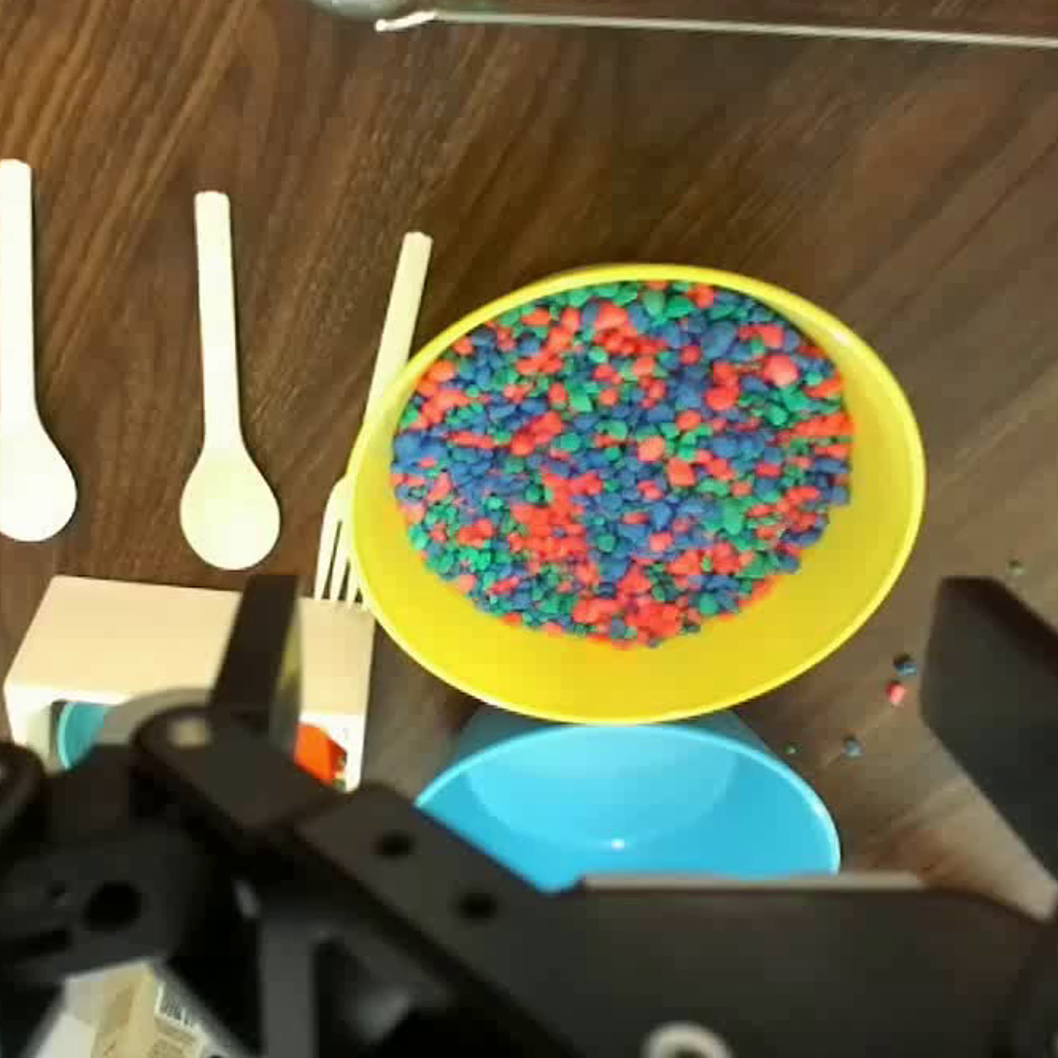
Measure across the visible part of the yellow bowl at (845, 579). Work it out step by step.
Physical span ≈ 17.2 cm
Opposite edges: (351, 493), (925, 493)
Apparent span = 925 − 351 = 574 px
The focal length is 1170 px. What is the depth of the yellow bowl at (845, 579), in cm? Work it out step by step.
Depth = focal length × physical span / apparent span = 1170 × 17.2 / 574 = 35.1 cm
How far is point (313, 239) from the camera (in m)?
0.381
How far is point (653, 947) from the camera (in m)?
0.080
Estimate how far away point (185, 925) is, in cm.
11.6
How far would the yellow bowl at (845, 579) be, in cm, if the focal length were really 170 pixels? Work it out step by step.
Depth = focal length × physical span / apparent span = 170 × 17.2 / 574 = 5.1 cm
